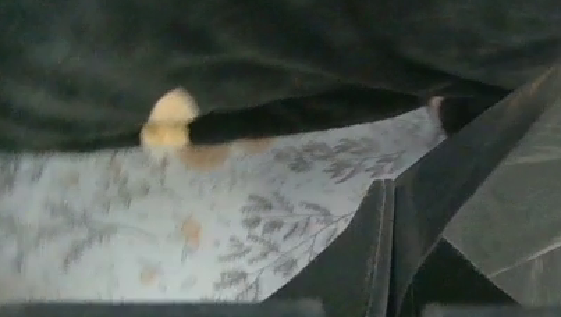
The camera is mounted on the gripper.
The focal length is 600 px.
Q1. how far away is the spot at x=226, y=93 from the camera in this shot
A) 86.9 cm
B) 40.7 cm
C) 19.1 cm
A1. B

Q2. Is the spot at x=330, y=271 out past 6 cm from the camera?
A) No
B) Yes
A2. B

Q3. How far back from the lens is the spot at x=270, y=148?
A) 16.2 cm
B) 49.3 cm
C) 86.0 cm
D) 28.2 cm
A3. B

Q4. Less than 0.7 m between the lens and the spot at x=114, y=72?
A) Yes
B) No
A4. A

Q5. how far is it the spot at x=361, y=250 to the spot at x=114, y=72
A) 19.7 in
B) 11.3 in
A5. B

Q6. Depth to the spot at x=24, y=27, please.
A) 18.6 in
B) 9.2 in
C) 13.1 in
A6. C

